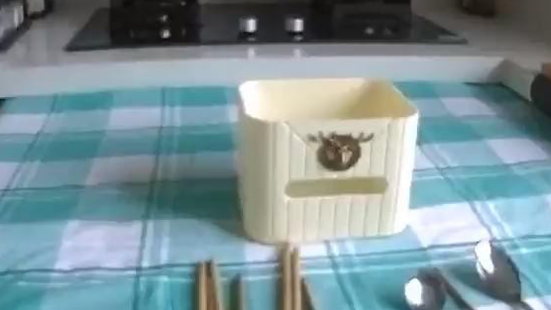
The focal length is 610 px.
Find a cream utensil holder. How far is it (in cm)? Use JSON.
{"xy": [326, 153], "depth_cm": 54.7}
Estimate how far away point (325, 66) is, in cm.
101.0
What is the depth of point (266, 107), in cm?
64.2
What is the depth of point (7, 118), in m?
0.877
